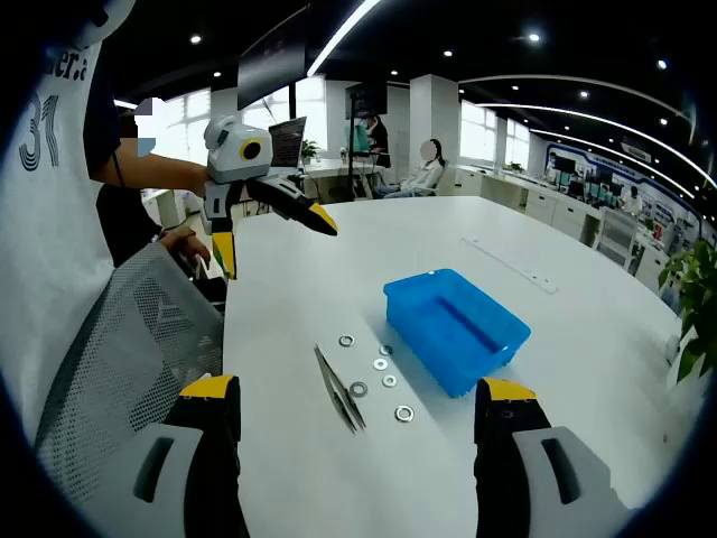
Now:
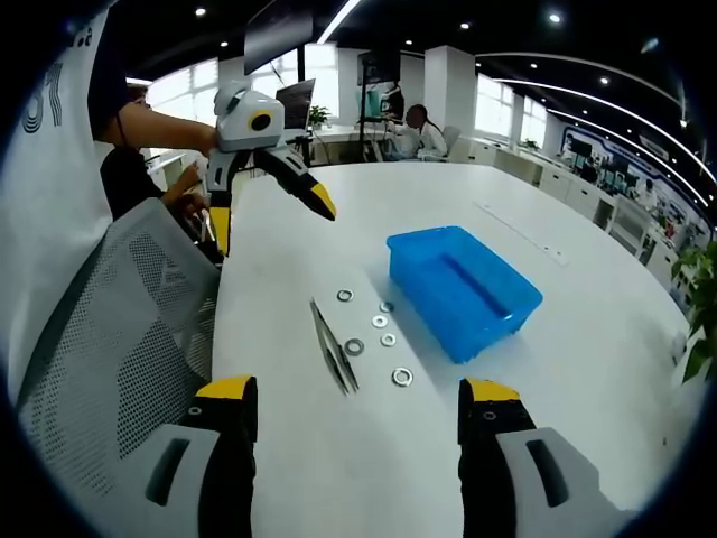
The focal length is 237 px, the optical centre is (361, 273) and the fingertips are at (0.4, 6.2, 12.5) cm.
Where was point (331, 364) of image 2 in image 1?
[339, 406]
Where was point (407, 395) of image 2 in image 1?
[409, 429]
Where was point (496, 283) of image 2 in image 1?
[487, 320]
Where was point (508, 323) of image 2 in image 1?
[499, 357]
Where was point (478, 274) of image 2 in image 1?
[470, 313]
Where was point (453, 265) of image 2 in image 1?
[446, 306]
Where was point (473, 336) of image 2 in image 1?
[467, 372]
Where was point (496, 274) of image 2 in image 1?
[487, 312]
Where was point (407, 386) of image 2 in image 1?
[409, 421]
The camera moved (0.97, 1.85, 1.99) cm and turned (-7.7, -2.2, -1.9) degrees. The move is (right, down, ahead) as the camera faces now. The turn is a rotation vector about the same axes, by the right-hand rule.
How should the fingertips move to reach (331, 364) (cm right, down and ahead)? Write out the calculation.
In image 1: (339, 406)
Lens distortion: too large to triangulate
Depth by eye ~ 21.0 cm
Right of the camera ~ -2.8 cm
Down from the camera ~ 8.5 cm
From the fingertips = (right, down, depth) - fingertips = (-2.8, 8.5, 21.0) - (0.4, 6.2, 12.5) = (-3.2, 2.3, 8.5) cm
If I closed now, would that point be between the fingertips? no
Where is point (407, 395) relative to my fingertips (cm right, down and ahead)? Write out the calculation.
In image 1: (409, 429)
Lens distortion: too large to triangulate
Depth by eye ~ 18.5 cm
Right of the camera ~ 3.9 cm
Down from the camera ~ 10.5 cm
From the fingertips = (right, down, depth) - fingertips = (3.9, 10.5, 18.5) - (0.4, 6.2, 12.5) = (3.5, 4.3, 6.0) cm
If I closed now, would that point be between the fingertips? no
